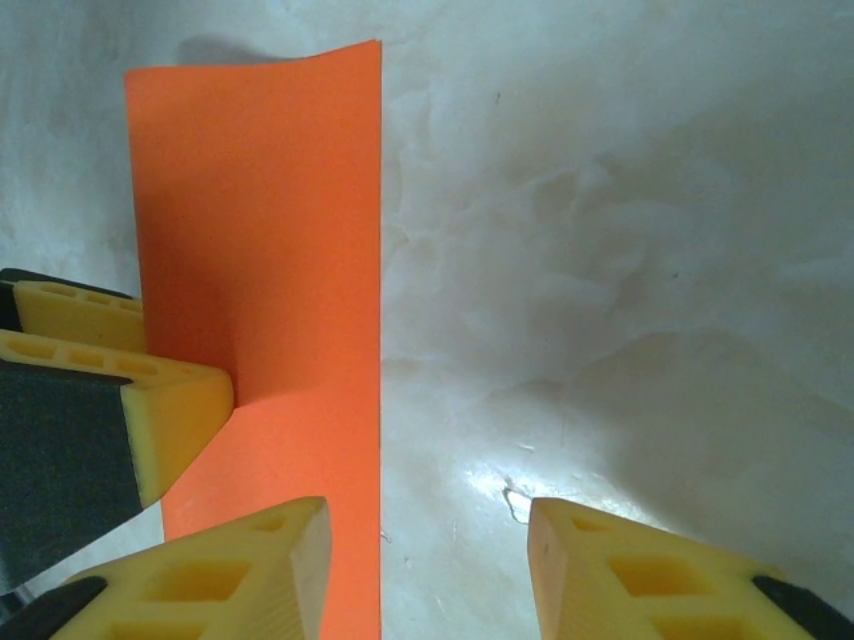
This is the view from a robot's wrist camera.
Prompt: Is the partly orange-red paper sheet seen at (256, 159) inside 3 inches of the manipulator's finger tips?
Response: No

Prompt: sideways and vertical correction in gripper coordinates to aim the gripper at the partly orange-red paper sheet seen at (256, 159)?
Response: Left 1.9 inches and up 2.0 inches

